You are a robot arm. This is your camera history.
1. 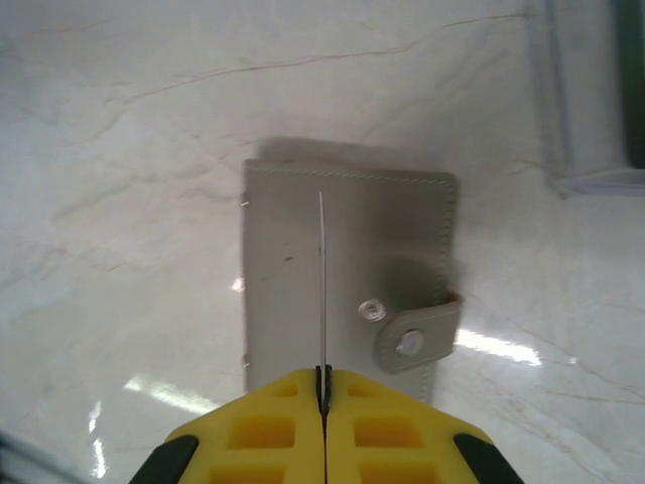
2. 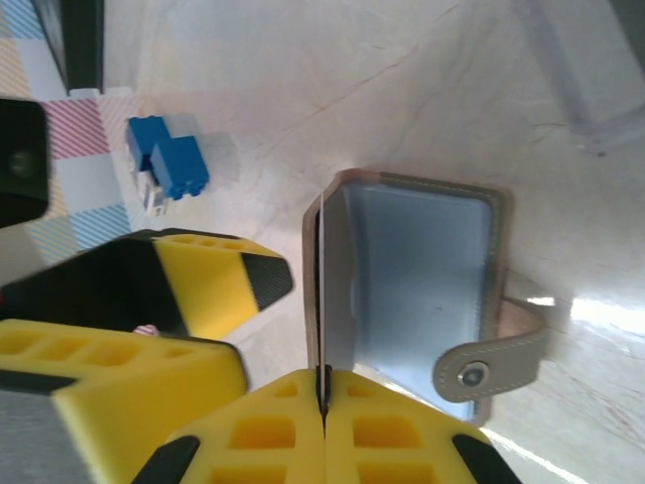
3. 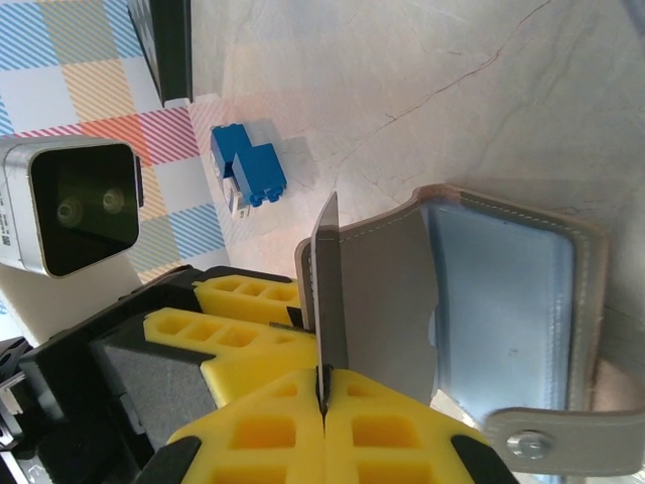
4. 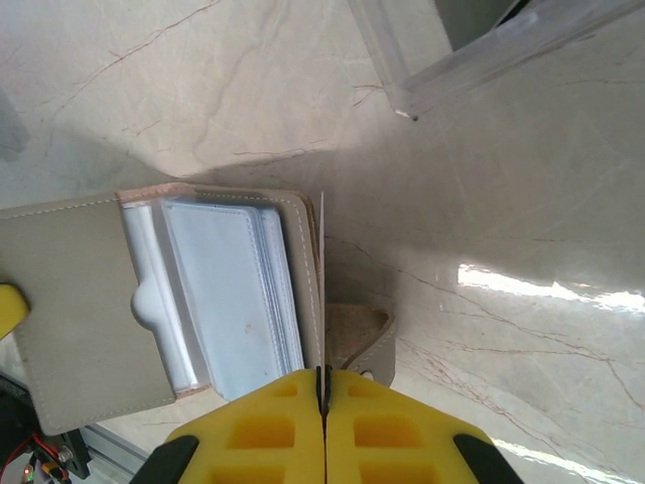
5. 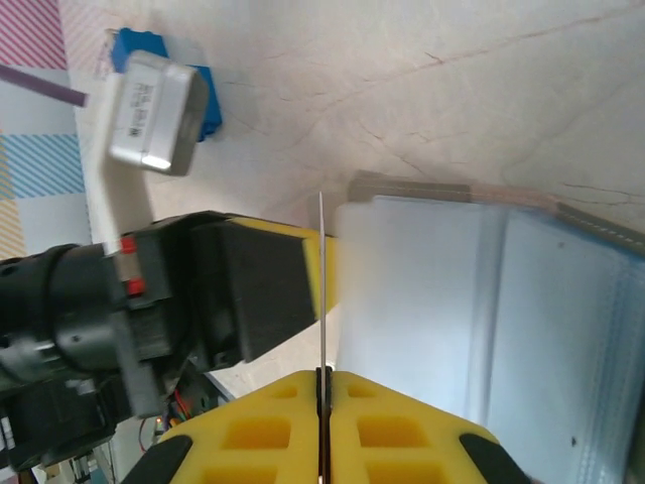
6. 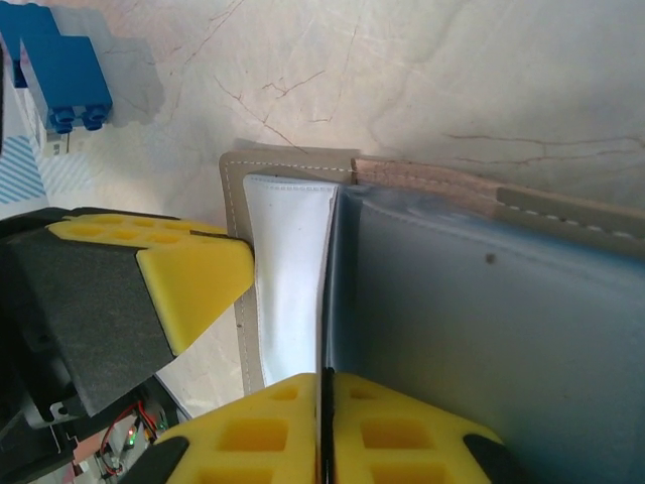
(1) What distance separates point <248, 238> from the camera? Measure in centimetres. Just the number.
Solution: 14.7
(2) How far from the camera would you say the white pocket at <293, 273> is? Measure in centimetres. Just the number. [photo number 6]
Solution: 12.6
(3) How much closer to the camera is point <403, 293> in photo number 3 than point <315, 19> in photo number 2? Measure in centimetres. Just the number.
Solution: 3.0
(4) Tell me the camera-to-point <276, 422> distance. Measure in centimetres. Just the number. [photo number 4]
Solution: 7.0
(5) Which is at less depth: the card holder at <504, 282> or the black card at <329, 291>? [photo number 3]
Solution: black card
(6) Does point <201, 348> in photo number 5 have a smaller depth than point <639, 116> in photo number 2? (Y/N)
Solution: N
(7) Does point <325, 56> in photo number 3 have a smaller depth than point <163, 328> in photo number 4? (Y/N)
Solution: N
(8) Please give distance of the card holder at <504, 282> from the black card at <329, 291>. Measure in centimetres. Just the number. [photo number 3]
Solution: 7.3
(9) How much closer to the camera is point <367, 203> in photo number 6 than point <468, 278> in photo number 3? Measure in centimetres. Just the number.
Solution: 6.1
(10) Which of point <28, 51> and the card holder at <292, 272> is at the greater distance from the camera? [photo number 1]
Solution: point <28, 51>
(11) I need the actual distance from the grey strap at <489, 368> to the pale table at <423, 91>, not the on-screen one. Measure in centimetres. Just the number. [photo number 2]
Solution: 9.9
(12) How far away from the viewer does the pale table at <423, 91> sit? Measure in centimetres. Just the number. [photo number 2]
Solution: 14.7
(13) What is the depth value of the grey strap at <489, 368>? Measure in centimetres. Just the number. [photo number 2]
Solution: 11.9
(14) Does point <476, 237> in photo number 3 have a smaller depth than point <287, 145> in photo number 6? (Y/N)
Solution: N
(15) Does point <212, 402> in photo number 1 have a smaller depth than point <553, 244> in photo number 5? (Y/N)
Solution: N
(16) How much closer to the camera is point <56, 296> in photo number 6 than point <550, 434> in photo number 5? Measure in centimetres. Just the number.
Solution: 3.3
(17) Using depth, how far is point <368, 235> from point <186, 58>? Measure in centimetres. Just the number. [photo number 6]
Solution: 10.3
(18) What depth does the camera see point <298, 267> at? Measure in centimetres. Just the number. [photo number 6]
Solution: 12.3
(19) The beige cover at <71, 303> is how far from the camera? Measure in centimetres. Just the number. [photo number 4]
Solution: 16.9
